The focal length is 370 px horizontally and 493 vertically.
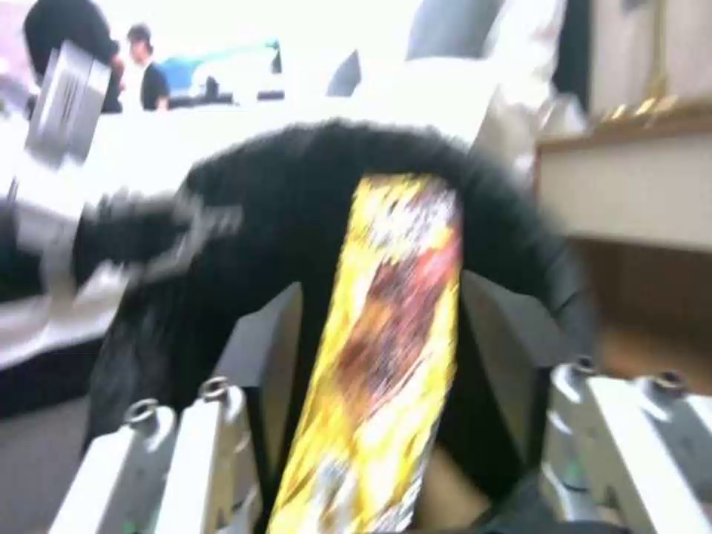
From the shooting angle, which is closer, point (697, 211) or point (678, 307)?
point (697, 211)

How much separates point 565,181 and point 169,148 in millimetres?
818

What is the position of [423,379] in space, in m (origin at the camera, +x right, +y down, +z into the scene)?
(0.036, 0.046, 0.192)

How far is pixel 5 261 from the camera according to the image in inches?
7.69

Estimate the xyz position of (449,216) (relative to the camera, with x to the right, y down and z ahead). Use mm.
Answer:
(62, -23, 242)

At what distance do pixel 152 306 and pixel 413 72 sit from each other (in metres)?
0.81

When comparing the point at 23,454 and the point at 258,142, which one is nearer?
the point at 258,142

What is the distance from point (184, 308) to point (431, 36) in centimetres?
107.8

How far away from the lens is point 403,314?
0.21 m

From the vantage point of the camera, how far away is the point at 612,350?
82.6 cm

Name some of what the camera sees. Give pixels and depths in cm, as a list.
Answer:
- bin (297, 170): 27.9 cm
- wrapper (386, 334): 20.9 cm

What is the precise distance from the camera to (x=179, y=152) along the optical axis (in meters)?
0.65

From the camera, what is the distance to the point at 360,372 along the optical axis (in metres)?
0.20

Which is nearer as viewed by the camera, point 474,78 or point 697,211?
point 697,211

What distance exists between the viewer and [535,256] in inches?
8.20

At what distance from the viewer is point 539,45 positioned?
40.30 inches

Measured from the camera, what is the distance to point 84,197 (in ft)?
0.68

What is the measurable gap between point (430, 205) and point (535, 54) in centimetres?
98.6
